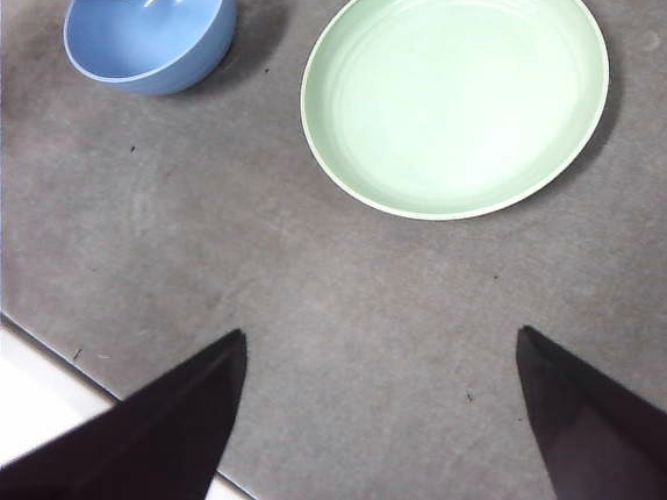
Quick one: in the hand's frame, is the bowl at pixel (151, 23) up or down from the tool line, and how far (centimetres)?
6.5 centimetres up
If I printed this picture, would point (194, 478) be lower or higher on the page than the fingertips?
lower
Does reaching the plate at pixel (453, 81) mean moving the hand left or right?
right
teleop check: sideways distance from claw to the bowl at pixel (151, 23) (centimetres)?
19.6 centimetres left
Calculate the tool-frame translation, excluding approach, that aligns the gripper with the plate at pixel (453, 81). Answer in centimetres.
5.1 centimetres right and 2.9 centimetres up
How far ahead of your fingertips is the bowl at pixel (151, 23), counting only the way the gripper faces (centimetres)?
37.7 centimetres
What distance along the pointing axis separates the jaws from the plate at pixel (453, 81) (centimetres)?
27.4 centimetres
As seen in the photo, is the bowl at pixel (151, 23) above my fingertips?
yes
